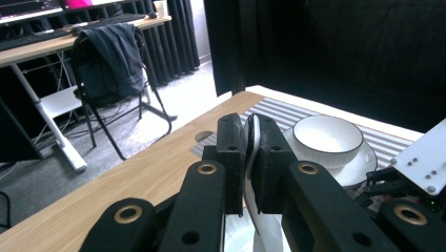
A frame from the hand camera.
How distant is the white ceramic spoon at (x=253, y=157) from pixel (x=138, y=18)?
Roughly 169.1cm.
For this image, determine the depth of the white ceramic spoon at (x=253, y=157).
Depth: 9.2cm.
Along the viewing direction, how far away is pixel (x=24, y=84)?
136.4cm or so.
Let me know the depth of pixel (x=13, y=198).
132.1cm or so.
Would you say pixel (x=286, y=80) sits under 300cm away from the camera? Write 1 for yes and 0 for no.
1
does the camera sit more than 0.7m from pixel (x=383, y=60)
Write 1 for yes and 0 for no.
1
